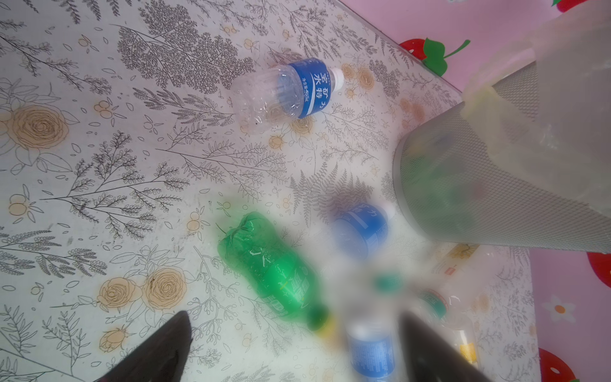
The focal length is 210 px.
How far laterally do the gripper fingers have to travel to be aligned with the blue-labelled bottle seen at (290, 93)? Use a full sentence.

Measured sideways from the fingers, the position of the blue-labelled bottle seen at (290, 93) is 0.004m to the left.

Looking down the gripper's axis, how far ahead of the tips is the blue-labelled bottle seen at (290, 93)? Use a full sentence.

The remaining forward travel before the fingers are even with the blue-labelled bottle seen at (290, 93) is 0.215m.

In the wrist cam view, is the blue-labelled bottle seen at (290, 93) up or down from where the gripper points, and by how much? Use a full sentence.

In the wrist camera image, the vertical offset of the blue-labelled bottle seen at (290, 93) from the gripper's pointing line is 0.081m up.

